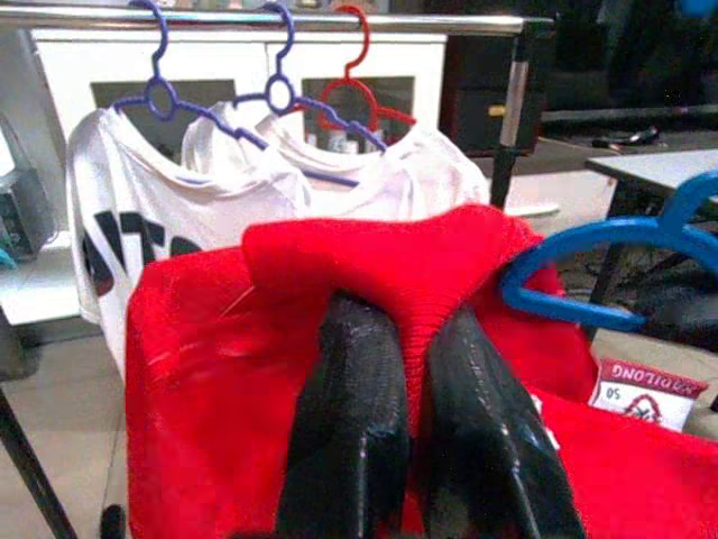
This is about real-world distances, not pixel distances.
1. Determine the distance from point (618, 174) to point (315, 370).
79.8 centimeters
2. how far past point (458, 305) is point (112, 257), depth-wise
47.2 centimeters
3. Camera distance of point (237, 166)?
51.5 centimeters
4. What's the camera's distance to point (546, 281)?
12.4 centimeters
5. Is it the case that point (294, 181) is closer to the camera than point (618, 174)? (yes/no)
yes
6. Range to point (315, 370)?
6.7 centimeters
7. Find the real distance, not the image one, between point (294, 181) and point (237, 166).
11.9 centimeters
